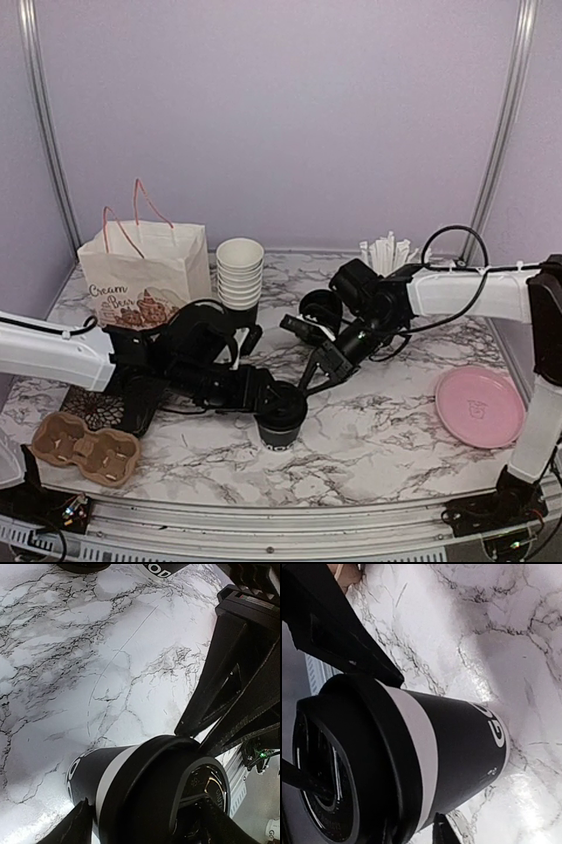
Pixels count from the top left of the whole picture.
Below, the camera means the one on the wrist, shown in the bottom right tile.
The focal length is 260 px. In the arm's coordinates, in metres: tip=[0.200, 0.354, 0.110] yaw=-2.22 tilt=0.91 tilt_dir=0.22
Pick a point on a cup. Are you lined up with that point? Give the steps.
Cup: at (464, 743)
Where the gripper would land, going straight down: (412, 827)
Gap right in the image ≈ 0.002 m
Gap up in the image ≈ 0.032 m
Image right, in the arm's axes = (cos(yaw), sin(yaw)) = (cos(-2.22), sin(-2.22)) = (-0.605, -0.797)
Image up, in the arm's axes = (-sin(yaw), cos(yaw)) = (0.797, -0.605)
Move = gap right × image right + gap up × image up = 0.002 × (-0.605, -0.797) + 0.032 × (0.797, -0.605) = (0.024, -0.021) m
New position = tip + move = (0.200, 0.354) + (0.024, -0.021) = (0.224, 0.333) m
Distance to move = √(0.024² + (-0.021)²) = 0.032 m
Lined up (within 0.02 m)? 0.032 ≥ 0.02, so no
